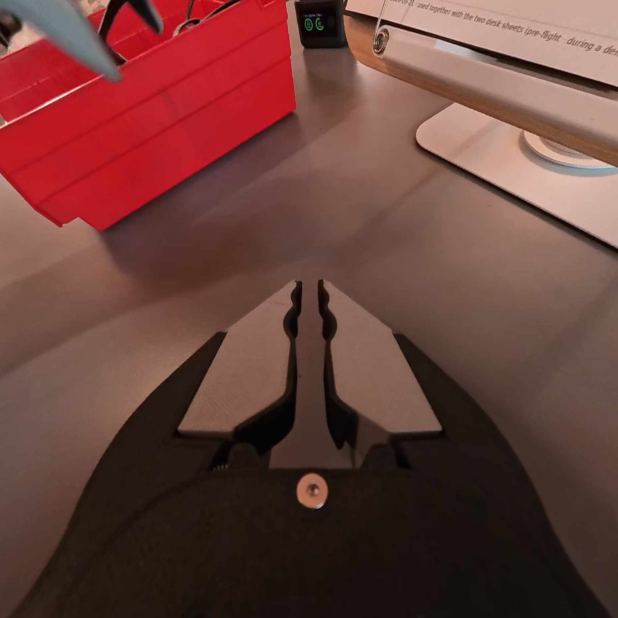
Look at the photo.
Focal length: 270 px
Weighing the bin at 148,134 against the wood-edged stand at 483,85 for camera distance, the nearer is the wood-edged stand.
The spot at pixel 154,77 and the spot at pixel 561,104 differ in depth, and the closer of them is the spot at pixel 561,104.
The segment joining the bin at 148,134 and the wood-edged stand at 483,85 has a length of 26.6 centimetres.
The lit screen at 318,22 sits 36.6 centimetres from the camera.
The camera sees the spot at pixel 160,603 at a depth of 3.8 centimetres.
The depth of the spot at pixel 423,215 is 21.5 centimetres.
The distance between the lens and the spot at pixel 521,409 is 14.2 centimetres.
